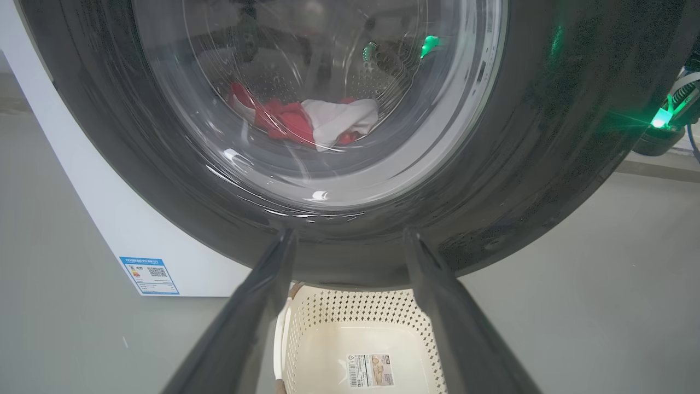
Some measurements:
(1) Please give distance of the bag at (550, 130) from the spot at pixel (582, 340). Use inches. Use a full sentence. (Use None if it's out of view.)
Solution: None
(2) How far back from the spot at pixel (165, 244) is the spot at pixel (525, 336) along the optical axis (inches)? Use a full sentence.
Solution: How much farther the spot at pixel (525, 336) is than the spot at pixel (165, 244) from the camera: 5.5 inches.
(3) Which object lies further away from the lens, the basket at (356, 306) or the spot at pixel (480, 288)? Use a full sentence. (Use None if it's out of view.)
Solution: Depth comparison of the basket at (356, 306) and the spot at pixel (480, 288): the farther is the spot at pixel (480, 288).
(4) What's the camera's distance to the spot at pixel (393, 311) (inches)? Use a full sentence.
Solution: The distance from the camera to the spot at pixel (393, 311) is 20.8 inches.
